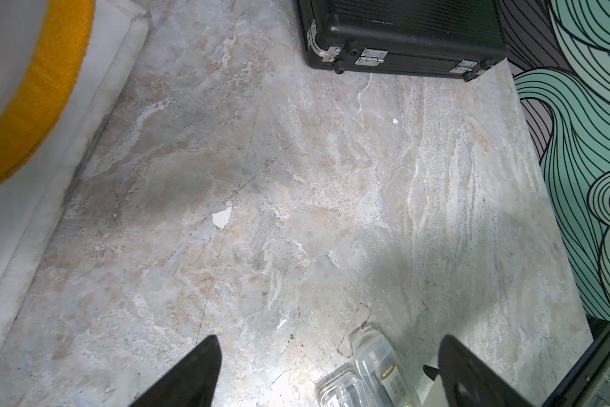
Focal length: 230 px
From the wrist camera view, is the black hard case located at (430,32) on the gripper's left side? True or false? False.
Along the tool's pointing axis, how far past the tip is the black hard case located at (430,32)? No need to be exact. Approx. 27 cm.
